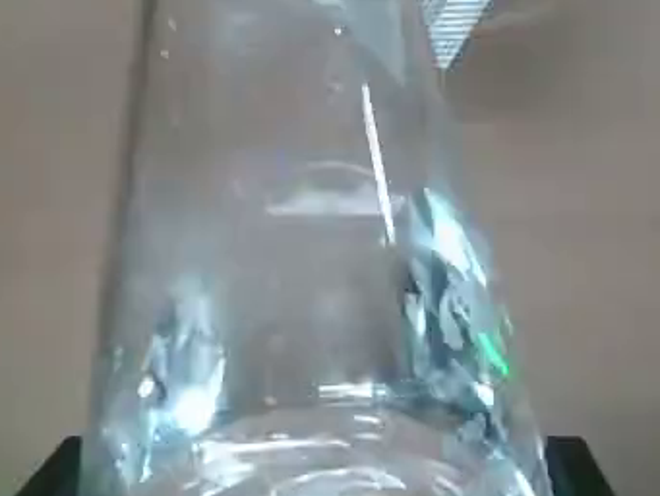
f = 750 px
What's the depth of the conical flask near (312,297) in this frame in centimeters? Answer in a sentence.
The camera is 27.7 cm from the conical flask near (312,297).
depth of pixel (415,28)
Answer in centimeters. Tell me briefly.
About 36.7 cm.
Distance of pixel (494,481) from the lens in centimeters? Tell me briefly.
Roughly 18.5 cm from the viewpoint.
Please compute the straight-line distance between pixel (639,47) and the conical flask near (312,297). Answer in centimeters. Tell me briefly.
About 22.1 cm apart.
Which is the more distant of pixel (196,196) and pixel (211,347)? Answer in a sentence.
I think pixel (196,196).
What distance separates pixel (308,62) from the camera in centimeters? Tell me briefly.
Somewhere near 34.3 cm.
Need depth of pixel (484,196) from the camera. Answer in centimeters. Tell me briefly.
Approximately 40.2 cm.
